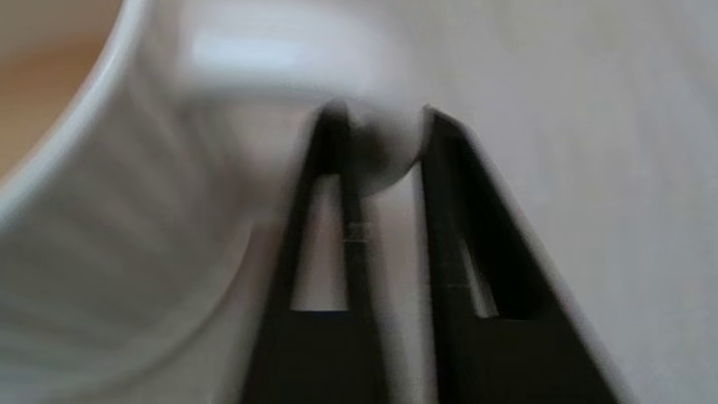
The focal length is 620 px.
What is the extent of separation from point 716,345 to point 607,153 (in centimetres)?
5.0

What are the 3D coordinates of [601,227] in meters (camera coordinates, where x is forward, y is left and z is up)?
(0.148, -0.057, -0.006)

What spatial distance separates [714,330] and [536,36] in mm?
85

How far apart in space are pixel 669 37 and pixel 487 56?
0.168ft

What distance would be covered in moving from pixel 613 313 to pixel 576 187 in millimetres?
31

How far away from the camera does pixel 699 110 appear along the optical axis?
0.16 metres

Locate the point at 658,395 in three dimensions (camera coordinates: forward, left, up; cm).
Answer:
(14.4, -6.7, -4.3)

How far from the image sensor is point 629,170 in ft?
0.51

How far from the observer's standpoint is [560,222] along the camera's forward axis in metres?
0.15

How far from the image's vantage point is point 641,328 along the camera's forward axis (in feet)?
0.47

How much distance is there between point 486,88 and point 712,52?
63 mm

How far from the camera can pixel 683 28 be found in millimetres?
170

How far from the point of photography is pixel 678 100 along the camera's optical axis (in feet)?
0.53

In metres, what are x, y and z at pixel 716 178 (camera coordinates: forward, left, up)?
(0.153, -0.088, 0.006)

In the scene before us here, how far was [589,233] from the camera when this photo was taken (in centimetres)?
14.8

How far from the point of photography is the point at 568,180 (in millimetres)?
153

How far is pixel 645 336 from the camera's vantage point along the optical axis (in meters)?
0.14
